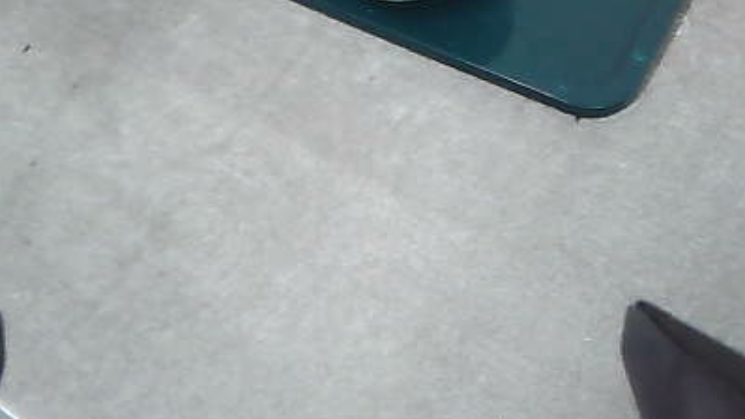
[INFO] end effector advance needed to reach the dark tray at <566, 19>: 31.9 centimeters
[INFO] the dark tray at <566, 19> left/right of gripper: Right
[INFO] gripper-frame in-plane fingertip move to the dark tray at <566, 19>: 13.0 centimeters to the right, 3.2 centimeters down
